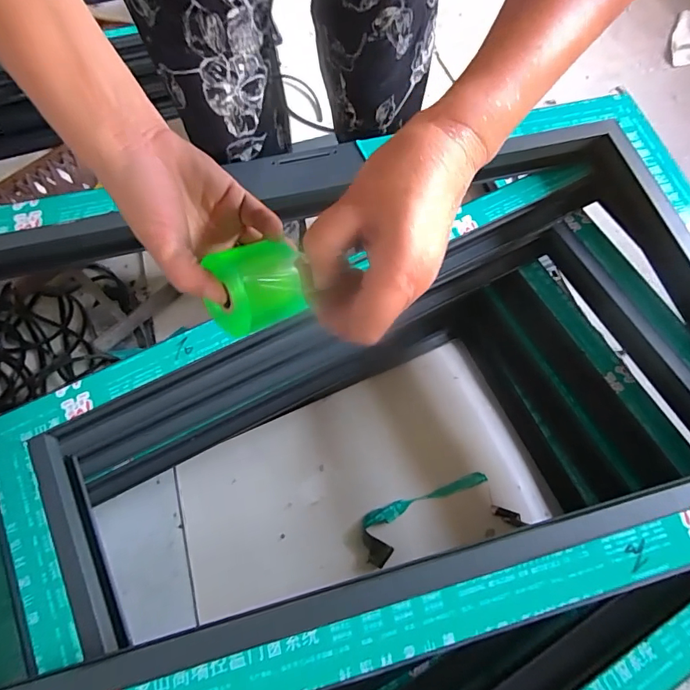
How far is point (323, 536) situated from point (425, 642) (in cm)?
46.4

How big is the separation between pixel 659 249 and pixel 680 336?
13.5 centimetres

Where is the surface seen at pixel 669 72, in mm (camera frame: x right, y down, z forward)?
(1046, -878, 1368)

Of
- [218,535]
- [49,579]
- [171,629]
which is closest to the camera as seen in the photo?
[49,579]

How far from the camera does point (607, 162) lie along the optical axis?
0.621 meters

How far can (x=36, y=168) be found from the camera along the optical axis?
32.47 inches

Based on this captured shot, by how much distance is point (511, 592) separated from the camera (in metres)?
0.394

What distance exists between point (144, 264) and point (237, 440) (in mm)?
497

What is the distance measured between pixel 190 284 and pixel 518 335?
642mm

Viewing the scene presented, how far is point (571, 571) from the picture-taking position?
0.401 meters

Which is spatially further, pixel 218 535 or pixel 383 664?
pixel 218 535

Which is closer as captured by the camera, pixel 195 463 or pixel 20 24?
pixel 20 24

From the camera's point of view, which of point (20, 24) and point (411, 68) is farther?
point (411, 68)

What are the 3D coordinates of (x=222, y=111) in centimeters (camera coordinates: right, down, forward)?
(-14.5, -27.8, 52.3)

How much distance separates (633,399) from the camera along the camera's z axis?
0.656 metres

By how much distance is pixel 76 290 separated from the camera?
1.025 metres

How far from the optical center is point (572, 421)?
2.403 ft

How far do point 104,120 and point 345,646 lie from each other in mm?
439

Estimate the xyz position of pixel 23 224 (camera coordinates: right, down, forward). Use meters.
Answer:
(-0.394, -0.149, 0.550)

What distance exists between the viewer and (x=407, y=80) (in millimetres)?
588

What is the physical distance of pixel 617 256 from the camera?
68.1cm

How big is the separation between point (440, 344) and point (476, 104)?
77.4 cm

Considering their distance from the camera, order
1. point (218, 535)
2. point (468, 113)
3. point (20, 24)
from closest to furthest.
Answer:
point (468, 113)
point (20, 24)
point (218, 535)
